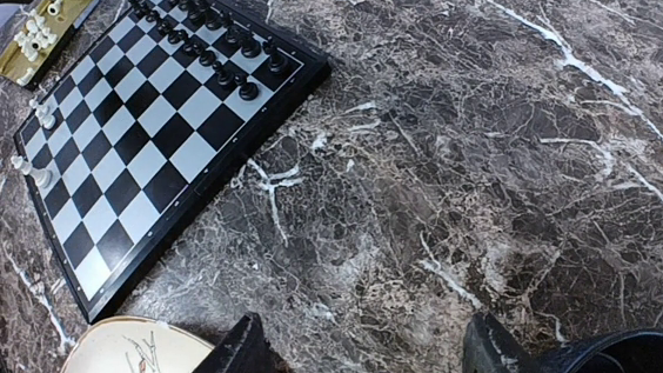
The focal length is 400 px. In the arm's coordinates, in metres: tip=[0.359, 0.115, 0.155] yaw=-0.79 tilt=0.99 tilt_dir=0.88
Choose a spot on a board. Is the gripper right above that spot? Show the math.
Board: at (147, 137)
Where the gripper would land: (404, 339)
Error right in the picture ~ -0.206 m
Error up in the picture ~ 0.150 m
Picture right, in the arm's axes = (cos(yaw), sin(yaw)) = (cos(-0.79), sin(-0.79)) = (0.704, -0.710)
Picture up, in the arm's axes = (-sin(yaw), cos(yaw)) = (0.710, 0.704)
Move = error right * picture right + error up * picture up = -0.206 * (0.704, -0.710) + 0.150 * (0.710, 0.704) = (-0.039, 0.252) m
Goal = tip + move = (0.359, 0.115) + (-0.039, 0.252) = (0.320, 0.367) m
Distance to move = sqrt((-0.039)**2 + 0.252**2) = 0.255 m
Lined up (within 0.02 m)? 0.255 >= 0.02, so no
